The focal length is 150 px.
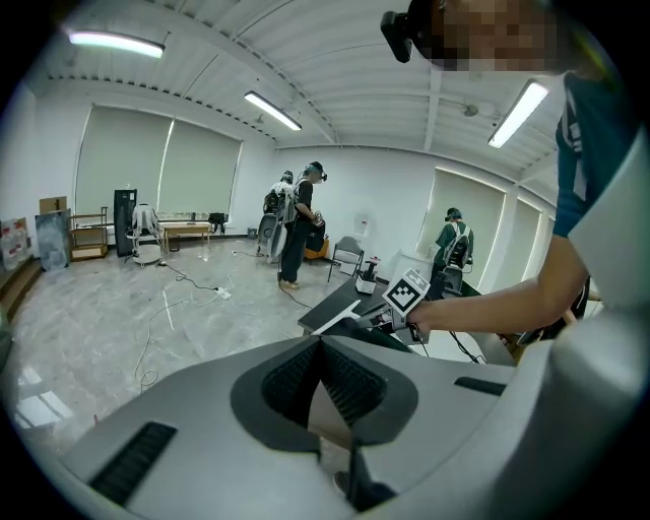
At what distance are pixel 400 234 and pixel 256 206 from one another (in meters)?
4.061

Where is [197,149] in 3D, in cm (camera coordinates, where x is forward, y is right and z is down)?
(244.8, -285.7, -249.1)

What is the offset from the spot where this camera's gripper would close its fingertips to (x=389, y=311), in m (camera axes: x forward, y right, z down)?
(0.226, 0.149, 0.071)

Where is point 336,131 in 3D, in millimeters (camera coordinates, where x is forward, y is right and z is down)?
(2844, 303, -2859)

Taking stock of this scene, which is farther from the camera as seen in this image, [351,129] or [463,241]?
[351,129]

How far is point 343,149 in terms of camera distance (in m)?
3.168

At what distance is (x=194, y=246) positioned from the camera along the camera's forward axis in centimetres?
274.6

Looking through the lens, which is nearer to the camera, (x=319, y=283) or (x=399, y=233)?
(x=319, y=283)

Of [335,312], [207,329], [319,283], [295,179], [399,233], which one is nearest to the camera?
[335,312]

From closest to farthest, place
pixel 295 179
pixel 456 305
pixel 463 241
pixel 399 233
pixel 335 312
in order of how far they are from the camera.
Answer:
pixel 456 305, pixel 335 312, pixel 463 241, pixel 399 233, pixel 295 179

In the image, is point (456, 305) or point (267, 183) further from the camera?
point (267, 183)

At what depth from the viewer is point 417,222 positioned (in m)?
2.791

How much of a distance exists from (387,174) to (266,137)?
3553 mm

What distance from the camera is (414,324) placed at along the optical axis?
30.2 centimetres

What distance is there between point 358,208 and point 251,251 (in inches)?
102.12

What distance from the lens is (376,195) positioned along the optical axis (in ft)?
9.999

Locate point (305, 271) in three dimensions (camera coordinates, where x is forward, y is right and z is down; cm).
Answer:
(291.9, -34.5, 24.5)

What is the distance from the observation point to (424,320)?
28.8 centimetres

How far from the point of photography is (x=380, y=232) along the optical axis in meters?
3.133

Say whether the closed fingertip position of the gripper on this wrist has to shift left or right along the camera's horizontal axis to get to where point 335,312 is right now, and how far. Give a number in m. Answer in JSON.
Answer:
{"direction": "right", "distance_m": 0.034}

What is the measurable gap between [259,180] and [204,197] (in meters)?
1.657

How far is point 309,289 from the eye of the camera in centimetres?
225.8

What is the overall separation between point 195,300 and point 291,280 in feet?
4.057

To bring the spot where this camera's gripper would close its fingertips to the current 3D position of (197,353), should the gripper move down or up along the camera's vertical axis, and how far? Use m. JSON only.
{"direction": "down", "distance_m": 0.657}

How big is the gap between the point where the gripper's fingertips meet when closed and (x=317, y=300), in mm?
1997

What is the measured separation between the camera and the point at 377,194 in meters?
3.034

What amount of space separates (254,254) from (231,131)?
3.190m
